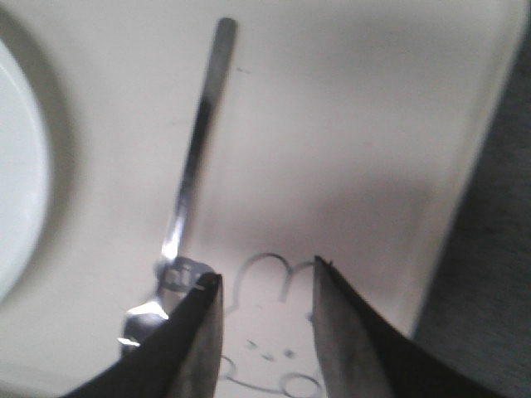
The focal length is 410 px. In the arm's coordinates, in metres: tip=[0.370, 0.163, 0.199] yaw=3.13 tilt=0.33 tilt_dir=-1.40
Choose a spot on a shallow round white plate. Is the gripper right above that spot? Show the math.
Shallow round white plate: pixel (25, 165)
Where the gripper would land: (282, 248)
Gap right in the picture ≈ -0.121 m
Gap up in the picture ≈ 0.045 m
Picture right, in the arm's axes = (cos(yaw), sin(yaw)) = (cos(3.13), sin(3.13)) = (-1.000, 0.012)
Picture up, in the arm's axes = (-sin(yaw), cos(yaw)) = (-0.012, -1.000)
Move = gap right * picture right + gap up * picture up = -0.121 * (-1.000, 0.012) + 0.045 * (-0.012, -1.000) = (0.120, -0.046) m
Goal = tip + move = (0.370, 0.163) + (0.120, -0.046) = (0.490, 0.117) m
Length of the move = sqrt(0.120^2 + (-0.046)^2) = 0.129 m
Lined up (within 0.02 m)? 0.129 >= 0.02, so no
